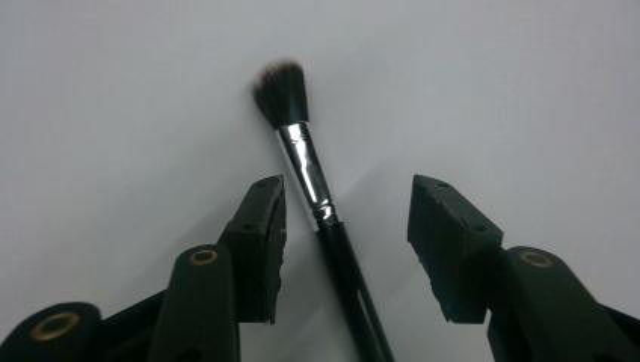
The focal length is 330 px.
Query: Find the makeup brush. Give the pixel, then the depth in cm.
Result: (307, 169), 14 cm
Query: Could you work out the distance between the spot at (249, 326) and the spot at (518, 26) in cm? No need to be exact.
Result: 19 cm
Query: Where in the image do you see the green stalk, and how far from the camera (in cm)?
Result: I can't find the green stalk in this picture.
